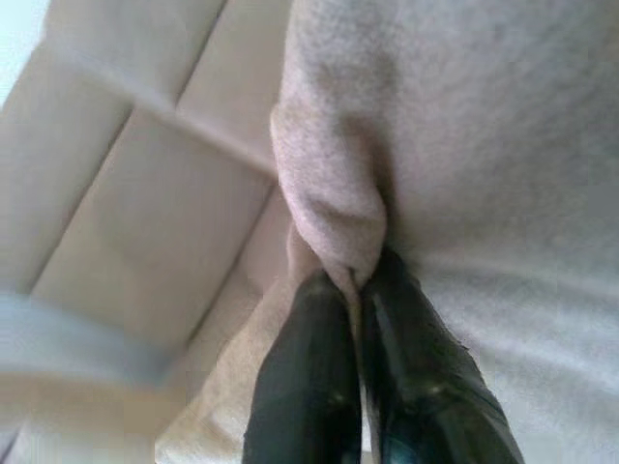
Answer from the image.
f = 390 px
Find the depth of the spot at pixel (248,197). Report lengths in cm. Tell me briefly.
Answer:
Approximately 94.6 centimetres.
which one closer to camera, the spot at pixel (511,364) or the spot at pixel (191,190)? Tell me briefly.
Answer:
The closer one is the spot at pixel (511,364).
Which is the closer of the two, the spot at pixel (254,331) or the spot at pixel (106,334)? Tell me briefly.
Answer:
The spot at pixel (254,331) is closest.
